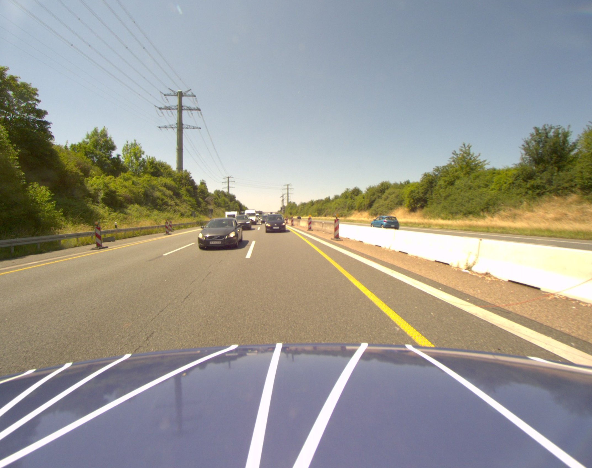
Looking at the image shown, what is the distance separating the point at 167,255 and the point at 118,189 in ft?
70.3

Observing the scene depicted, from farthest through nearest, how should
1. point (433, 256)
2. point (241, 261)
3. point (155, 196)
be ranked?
point (155, 196)
point (241, 261)
point (433, 256)

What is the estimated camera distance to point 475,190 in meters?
35.2

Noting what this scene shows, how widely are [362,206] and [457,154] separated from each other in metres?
33.6

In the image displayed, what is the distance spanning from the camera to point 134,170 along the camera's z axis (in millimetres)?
41849

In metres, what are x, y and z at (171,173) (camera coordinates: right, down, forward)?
(-28.68, -13.84, 54.84)

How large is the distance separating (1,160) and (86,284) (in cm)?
1259

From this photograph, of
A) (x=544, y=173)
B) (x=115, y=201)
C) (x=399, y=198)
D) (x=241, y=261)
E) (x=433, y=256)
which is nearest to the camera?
(x=433, y=256)

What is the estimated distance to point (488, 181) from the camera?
34222mm

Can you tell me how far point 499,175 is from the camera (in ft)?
107

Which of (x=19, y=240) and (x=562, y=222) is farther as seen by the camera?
(x=562, y=222)

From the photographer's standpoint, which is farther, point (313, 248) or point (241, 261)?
point (313, 248)

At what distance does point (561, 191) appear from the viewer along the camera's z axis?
26796 millimetres

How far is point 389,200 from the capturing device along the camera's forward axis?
58.3 m

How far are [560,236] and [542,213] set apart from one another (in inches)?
305

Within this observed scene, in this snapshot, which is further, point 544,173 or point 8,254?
point 544,173

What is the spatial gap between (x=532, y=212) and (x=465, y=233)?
8.78 meters

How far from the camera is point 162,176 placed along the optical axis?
5117 centimetres

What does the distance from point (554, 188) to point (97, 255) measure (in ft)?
129

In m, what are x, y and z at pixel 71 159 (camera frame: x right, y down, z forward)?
(-25.59, -8.40, 26.43)

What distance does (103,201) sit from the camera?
2443cm

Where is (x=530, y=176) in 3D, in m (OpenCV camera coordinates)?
(25.96, -6.49, 29.54)

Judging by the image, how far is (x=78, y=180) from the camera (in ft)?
78.4
